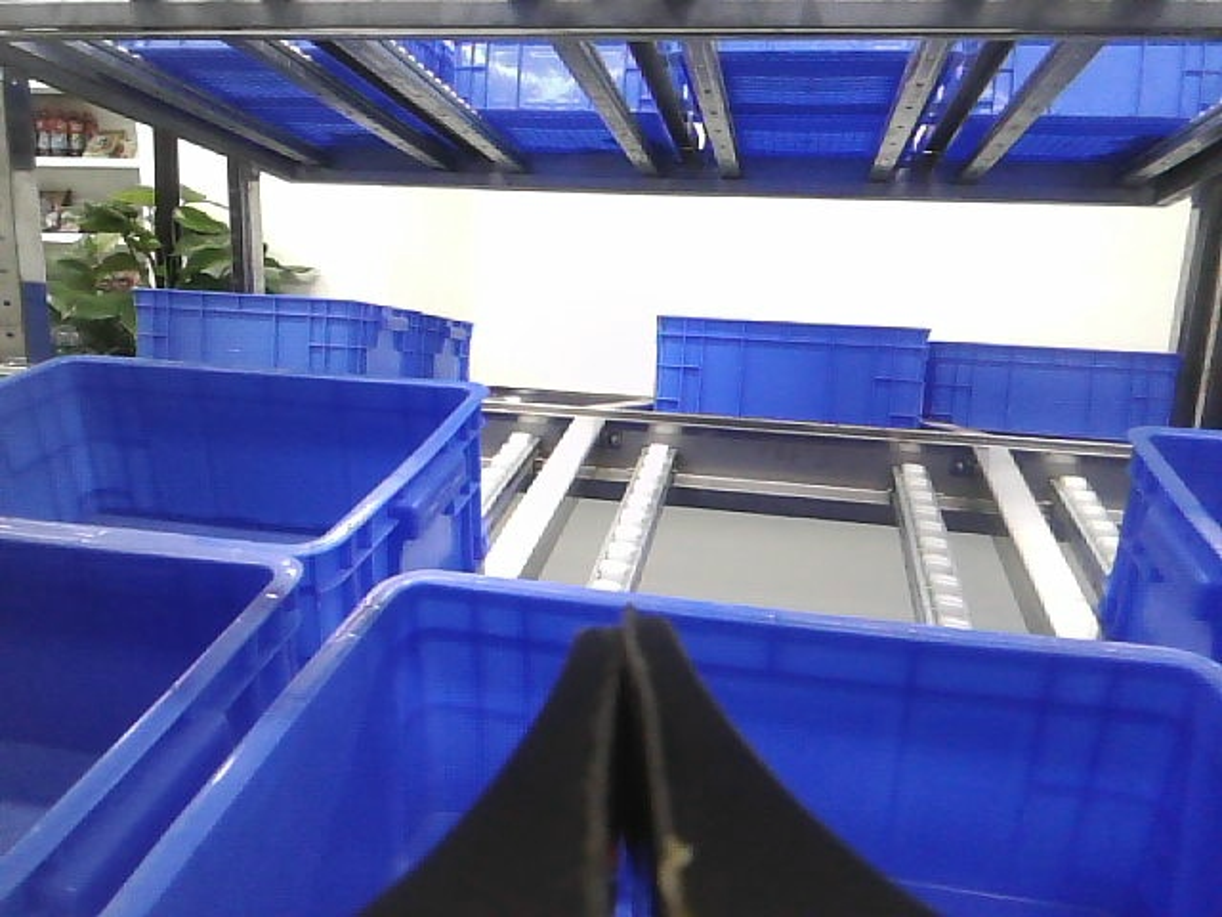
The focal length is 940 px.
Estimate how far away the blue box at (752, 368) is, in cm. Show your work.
Real size ~ 41.3 cm
Edge pixels: (658, 363), (923, 378)
Size in pixels = sqrt((923 - 658)**2 + (378 - 363)**2) = 265 px
Depth = focal length * real size / size in pixels = 940 * 41.3 / 265 = 146.5 cm
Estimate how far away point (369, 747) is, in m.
0.487
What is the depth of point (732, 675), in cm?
49.5
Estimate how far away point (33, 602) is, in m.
0.576
